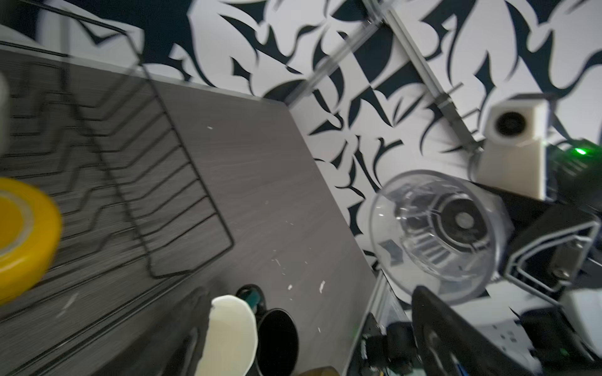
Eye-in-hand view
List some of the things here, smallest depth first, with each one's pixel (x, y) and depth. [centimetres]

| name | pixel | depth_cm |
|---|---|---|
| white cup | [231, 343] | 24.9 |
| black mug | [277, 354] | 31.2 |
| black wire dish rack | [140, 219] | 31.5 |

